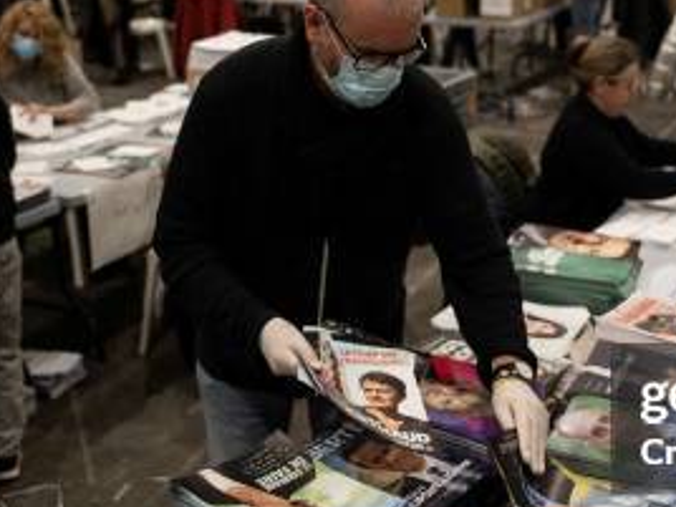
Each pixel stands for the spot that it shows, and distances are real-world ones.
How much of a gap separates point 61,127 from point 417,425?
358 cm

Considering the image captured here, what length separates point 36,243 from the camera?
5.65m

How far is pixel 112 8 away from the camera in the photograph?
902cm

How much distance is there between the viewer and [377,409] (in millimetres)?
1650

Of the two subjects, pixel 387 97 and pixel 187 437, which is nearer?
pixel 387 97

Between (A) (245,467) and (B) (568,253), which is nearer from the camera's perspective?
(A) (245,467)

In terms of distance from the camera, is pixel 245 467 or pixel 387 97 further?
pixel 387 97

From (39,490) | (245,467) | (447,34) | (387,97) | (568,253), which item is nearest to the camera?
(245,467)

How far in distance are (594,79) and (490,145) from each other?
465 millimetres

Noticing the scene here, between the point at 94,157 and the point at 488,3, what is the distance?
3.77m

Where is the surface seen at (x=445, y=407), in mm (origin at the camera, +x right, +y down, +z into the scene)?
(175, 250, 1698)

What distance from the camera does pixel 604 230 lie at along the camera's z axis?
3.24 metres

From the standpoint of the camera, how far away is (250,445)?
224 cm

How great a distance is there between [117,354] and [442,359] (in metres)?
2.92

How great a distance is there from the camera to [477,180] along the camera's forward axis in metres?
2.00

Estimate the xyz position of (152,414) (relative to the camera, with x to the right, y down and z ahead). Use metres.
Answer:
(-0.68, 0.60, 4.06)

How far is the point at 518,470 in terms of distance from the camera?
1597 millimetres

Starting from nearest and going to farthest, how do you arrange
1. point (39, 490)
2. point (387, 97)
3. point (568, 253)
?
point (387, 97) → point (568, 253) → point (39, 490)

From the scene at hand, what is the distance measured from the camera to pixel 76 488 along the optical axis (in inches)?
143

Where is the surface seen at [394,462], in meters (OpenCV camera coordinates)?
(0.09, 0.33, 1.64)

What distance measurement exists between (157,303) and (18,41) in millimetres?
1347

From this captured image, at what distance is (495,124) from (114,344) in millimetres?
3689

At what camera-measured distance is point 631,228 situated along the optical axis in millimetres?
3226
